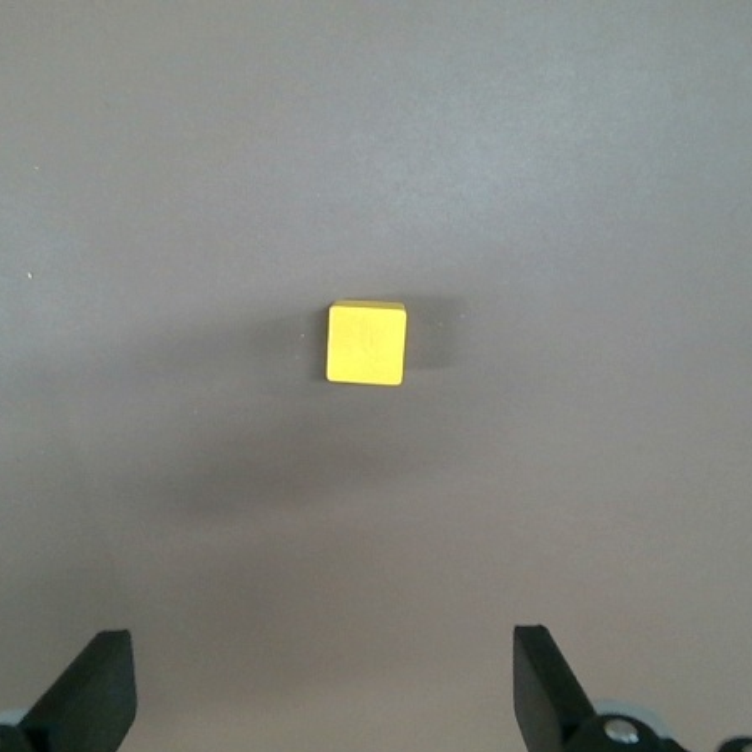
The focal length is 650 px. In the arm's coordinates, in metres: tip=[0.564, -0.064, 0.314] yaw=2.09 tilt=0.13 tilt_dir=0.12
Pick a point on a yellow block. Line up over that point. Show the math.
Yellow block: at (368, 330)
Spot straight below the gripper: (369, 382)
Offset right in the image ≈ 0.001 m
Offset up in the image ≈ 0.043 m
Image right, in the arm's axes = (cos(yaw), sin(yaw)) = (cos(2.09), sin(2.09)) = (-0.496, 0.868)
Image up, in the arm's axes = (-sin(yaw), cos(yaw)) = (-0.868, -0.496)
Move = offset right × image right + offset up × image up = 0.001 × (-0.496, 0.868) + 0.043 × (-0.868, -0.496) = (-0.038, -0.020) m
Target = tip + move = (0.564, -0.064) + (-0.038, -0.020) = (0.526, -0.084) m
Length of the move = √((-0.038)² + (-0.020)²) = 0.043 m
Lined up before the move (within 0.02 m)? 0.043 ≥ 0.02, so no
